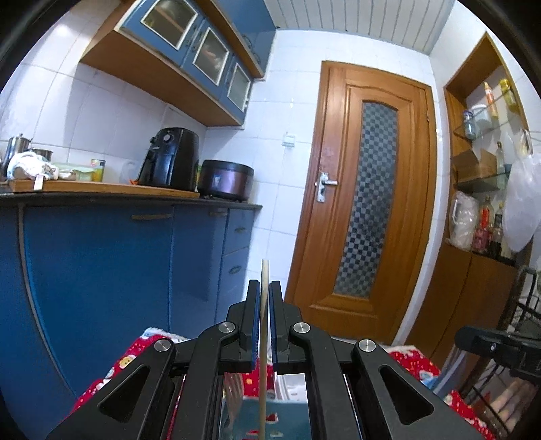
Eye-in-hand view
how far away is the spot at pixel 394,138 from the camera in this shot
Tell me briefly.
Answer: 1058 millimetres from the camera.
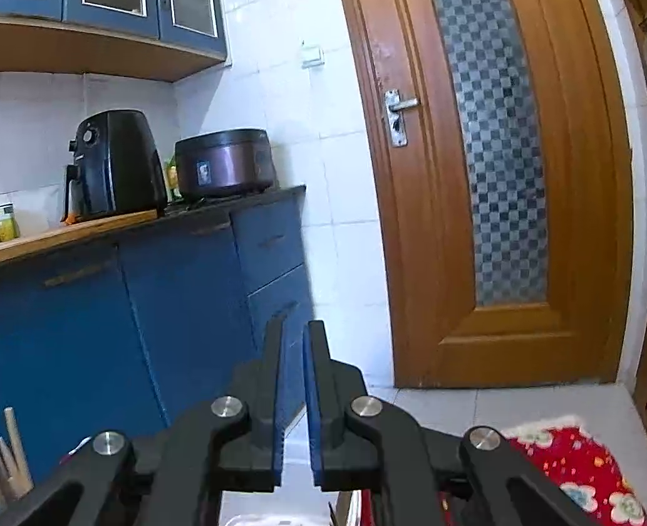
how far away is the spot at pixel 419,345 from the camera in this shot
Tell me briefly.
Answer: 1294 millimetres from the camera.
